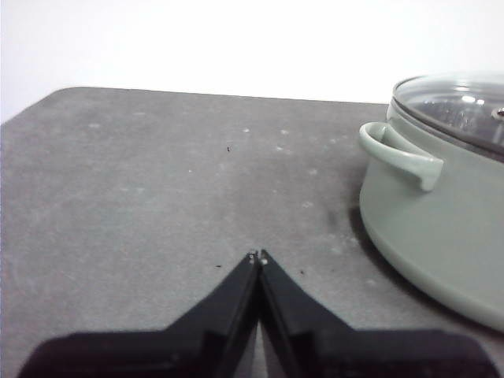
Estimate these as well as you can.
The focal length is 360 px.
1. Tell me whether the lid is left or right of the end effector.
Right
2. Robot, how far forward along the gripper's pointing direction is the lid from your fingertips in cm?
24.9cm
